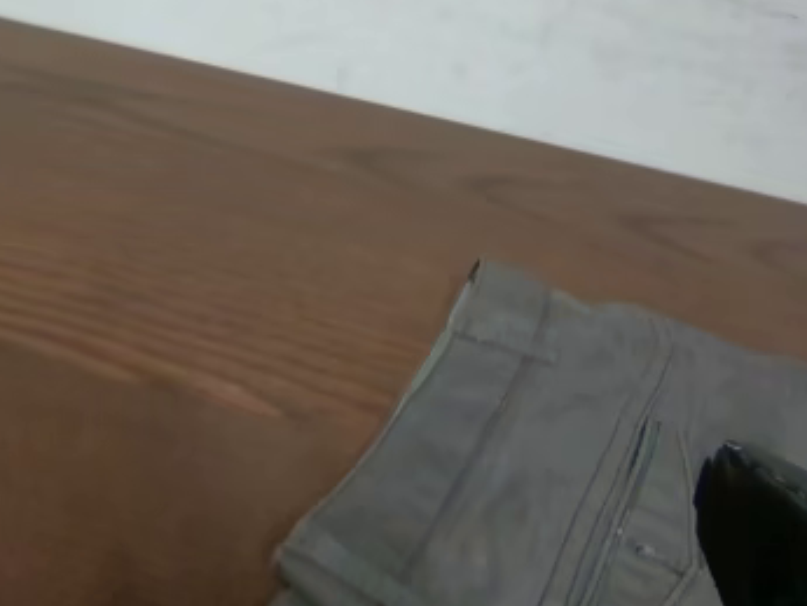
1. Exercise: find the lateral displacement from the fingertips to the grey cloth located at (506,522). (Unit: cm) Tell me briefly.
It's 6.4 centimeters to the right.
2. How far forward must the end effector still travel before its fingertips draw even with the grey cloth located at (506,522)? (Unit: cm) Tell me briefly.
About 14.2 centimeters along the axis.
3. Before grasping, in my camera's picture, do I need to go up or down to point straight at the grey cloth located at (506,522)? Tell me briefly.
Down in the wrist-cam view.
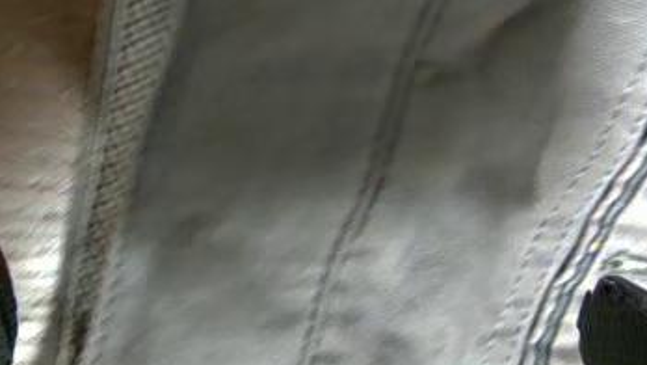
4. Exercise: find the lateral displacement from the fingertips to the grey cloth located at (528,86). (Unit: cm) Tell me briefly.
It's 4.4 centimeters to the right.
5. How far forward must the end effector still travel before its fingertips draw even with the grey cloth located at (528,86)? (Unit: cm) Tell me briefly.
About 3.2 centimeters along the axis.
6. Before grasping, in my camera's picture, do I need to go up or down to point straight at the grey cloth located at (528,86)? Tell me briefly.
Up in the wrist-cam view.
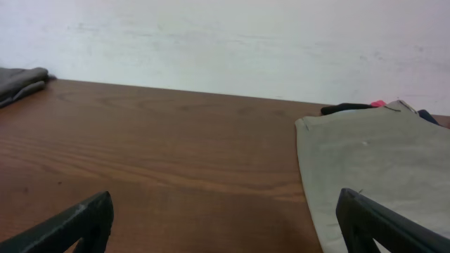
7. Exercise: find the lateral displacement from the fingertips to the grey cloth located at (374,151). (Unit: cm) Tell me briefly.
It's 23.7 centimeters to the right.
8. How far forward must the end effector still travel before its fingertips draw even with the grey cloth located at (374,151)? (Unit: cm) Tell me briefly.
About 23.8 centimeters along the axis.
